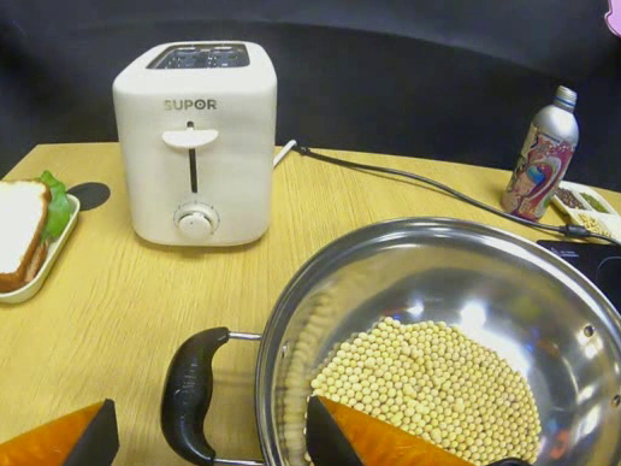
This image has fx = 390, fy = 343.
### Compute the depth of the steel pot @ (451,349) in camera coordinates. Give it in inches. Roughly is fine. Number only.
10

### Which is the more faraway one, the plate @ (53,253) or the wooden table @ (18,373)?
plate

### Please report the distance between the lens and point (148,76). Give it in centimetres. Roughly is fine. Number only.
22

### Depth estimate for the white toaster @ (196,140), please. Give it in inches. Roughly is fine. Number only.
9

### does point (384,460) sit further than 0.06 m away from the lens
yes

